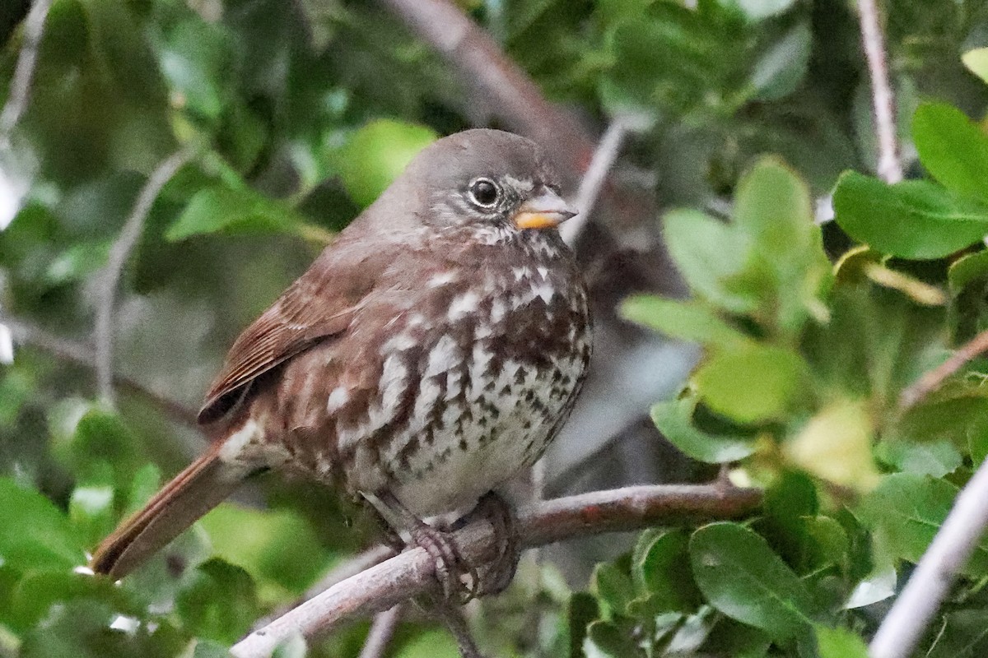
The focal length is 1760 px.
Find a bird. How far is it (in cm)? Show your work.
Pixel: (402, 353)
Edges: (118, 578), (572, 211)
Size in pixels = √((572 − 118)² + (578 − 211)²) = 584 px
Actual size ≈ 16.4 cm
Depth = focal length × actual size / size in pixels = 1760 × 16.4 / 584 = 49.4 cm
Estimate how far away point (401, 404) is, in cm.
47.5
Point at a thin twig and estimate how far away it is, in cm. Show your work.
Pixel: (122, 260)
Edges: (100, 394), (184, 145)
Size in pixels = √((184 − 100)² + (394 − 145)²) = 263 px
Actual size ≈ 8.1 cm
Depth = focal length × actual size / size in pixels = 1760 × 8.1 / 263 = 54.2 cm
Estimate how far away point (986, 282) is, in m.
0.39
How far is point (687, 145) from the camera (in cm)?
51.0
